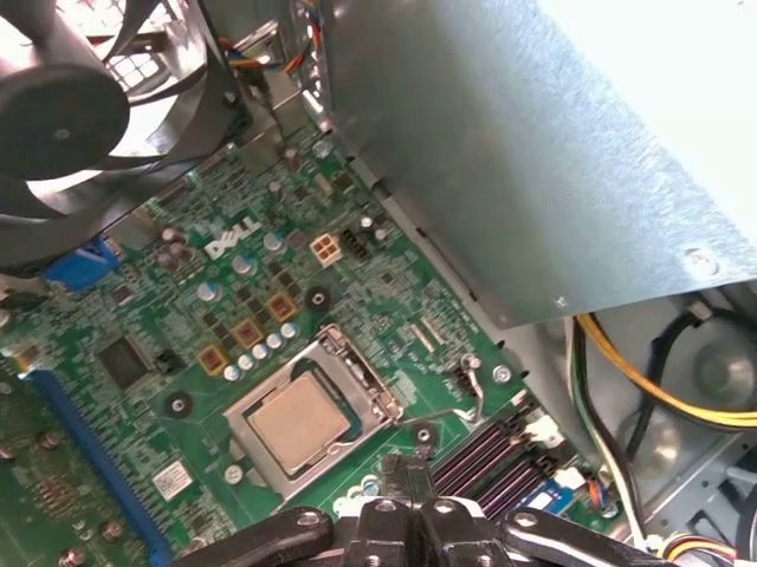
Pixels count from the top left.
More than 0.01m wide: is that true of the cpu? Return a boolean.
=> true
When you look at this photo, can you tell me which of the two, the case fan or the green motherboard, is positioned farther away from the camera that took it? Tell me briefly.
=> The green motherboard is the more distant one.
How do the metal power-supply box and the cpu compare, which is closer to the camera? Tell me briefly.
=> The metal power-supply box is closer to the camera.
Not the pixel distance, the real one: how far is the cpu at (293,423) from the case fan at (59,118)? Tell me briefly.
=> 0.14m
